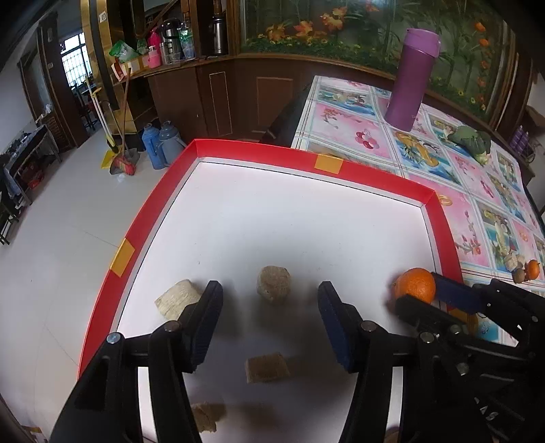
i need the depth for the spot at pixel (195, 190)
Round it. 7 inches
I need to know: is the spot at pixel (254, 384) nearer the camera than the spot at pixel (123, 202) is? (Y/N) Y
Could you figure out which of the spot at pixel (214, 351) and the spot at pixel (160, 123) is farther away? the spot at pixel (160, 123)
what depth is the spot at pixel (231, 115) at
Round it. 50 inches
What is the Euclidean distance between the spot at pixel (231, 115) and the spot at pixel (214, 351)? Round it. 58 inches
Please give distance of the spot at pixel (356, 92) from the spot at pixel (254, 384). Round it. 22 inches
